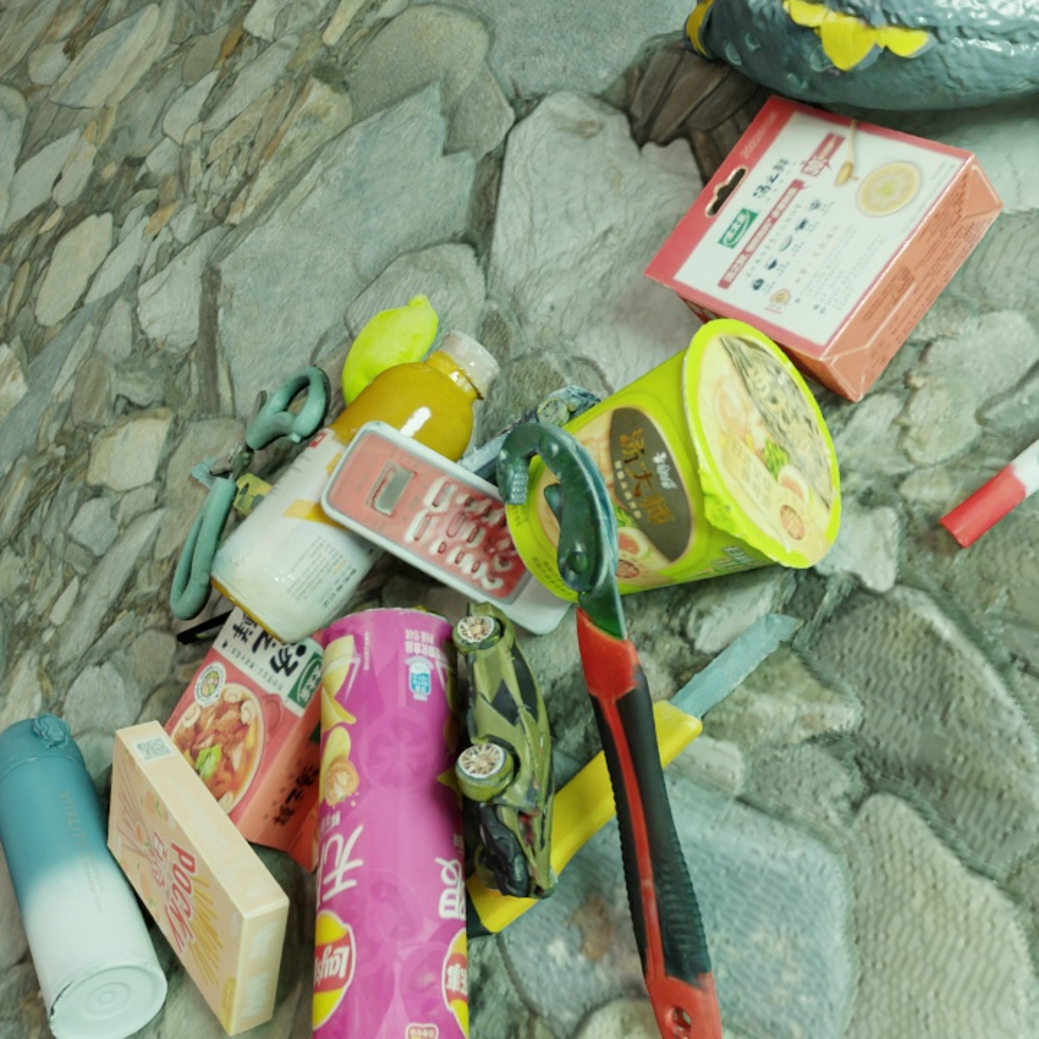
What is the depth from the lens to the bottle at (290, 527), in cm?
70.8
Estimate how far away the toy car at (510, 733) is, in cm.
59.8
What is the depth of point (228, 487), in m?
0.81
